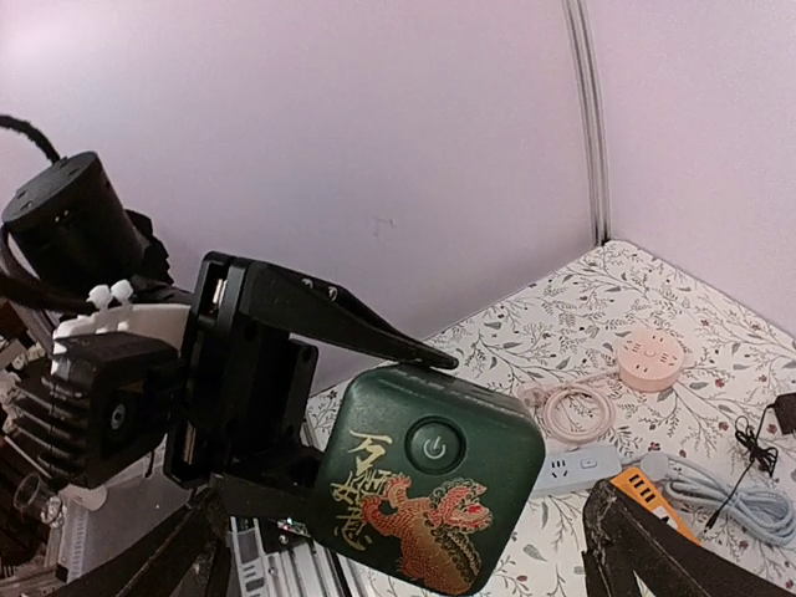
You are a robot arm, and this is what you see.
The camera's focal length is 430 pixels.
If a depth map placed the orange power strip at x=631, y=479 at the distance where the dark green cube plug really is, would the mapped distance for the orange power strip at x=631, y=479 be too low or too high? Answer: too low
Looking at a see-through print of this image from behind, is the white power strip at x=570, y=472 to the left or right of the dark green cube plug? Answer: left
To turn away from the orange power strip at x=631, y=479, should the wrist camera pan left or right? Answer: left
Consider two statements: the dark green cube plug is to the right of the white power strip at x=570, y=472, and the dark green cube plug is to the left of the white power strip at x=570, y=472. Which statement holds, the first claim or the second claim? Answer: the second claim
